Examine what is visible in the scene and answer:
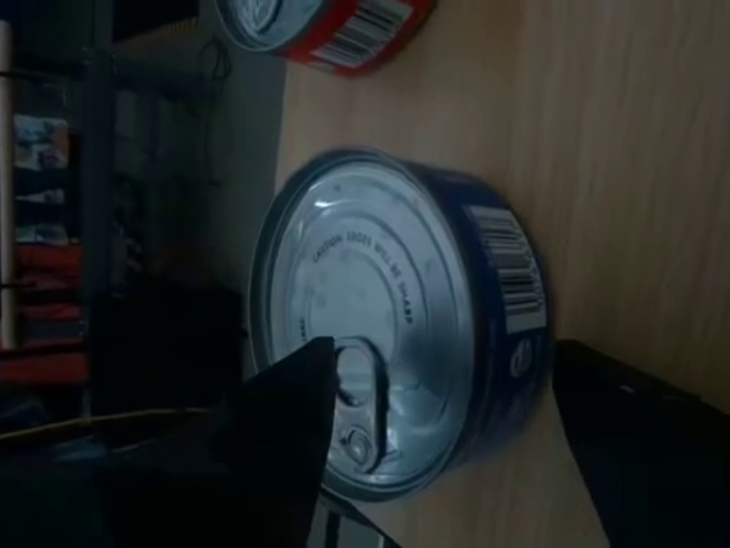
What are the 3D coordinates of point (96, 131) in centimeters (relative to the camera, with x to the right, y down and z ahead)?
(-109.0, -58.0, 211.0)

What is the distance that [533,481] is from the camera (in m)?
0.121

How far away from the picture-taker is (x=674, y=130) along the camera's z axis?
95mm

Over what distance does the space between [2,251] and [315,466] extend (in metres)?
2.375

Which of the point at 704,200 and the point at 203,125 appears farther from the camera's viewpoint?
the point at 203,125

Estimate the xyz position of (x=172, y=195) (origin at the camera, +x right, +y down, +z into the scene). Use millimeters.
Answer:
(-887, -363, 2375)

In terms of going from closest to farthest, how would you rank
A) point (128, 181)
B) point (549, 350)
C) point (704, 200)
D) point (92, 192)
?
point (704, 200) < point (549, 350) < point (92, 192) < point (128, 181)

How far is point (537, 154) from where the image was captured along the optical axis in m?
0.120

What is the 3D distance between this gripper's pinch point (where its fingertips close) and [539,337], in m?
0.021

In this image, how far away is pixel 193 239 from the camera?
221.5 cm

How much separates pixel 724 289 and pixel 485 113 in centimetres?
7.3

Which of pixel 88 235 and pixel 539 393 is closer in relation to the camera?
pixel 539 393

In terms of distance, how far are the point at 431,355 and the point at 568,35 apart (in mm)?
82

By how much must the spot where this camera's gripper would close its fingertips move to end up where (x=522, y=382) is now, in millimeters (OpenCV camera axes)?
(16, 5, 1)

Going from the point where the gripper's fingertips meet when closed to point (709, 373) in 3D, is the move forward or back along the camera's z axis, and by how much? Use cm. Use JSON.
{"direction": "back", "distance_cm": 1.7}

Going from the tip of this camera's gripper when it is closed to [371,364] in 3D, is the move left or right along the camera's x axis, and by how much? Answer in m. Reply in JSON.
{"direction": "left", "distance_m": 0.018}

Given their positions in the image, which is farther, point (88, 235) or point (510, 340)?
point (88, 235)

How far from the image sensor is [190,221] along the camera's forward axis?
222.6 centimetres

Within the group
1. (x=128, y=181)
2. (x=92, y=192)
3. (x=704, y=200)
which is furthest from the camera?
(x=128, y=181)

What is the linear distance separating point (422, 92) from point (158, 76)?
2.484 metres

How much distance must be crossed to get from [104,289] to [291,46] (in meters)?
2.314

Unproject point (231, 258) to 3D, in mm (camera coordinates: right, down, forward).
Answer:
(-509, -61, 1959)

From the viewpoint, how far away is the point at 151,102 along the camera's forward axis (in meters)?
2.455

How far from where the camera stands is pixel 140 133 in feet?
7.993

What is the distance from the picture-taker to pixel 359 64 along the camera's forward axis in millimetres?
155

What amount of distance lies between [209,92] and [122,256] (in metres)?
0.884

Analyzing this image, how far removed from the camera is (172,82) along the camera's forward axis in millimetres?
2318
